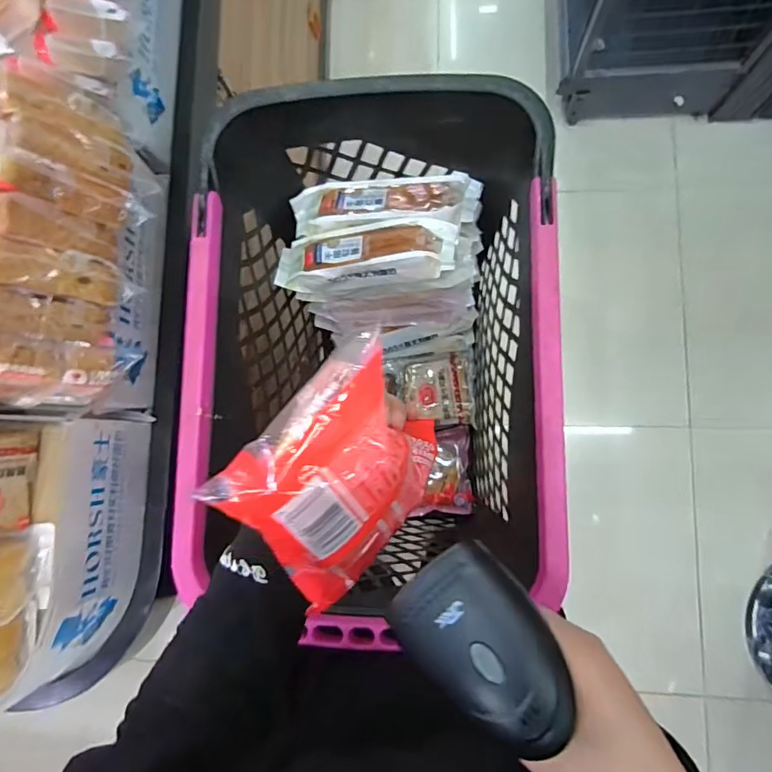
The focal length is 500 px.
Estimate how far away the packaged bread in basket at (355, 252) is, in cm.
68.8
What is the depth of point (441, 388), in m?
0.834
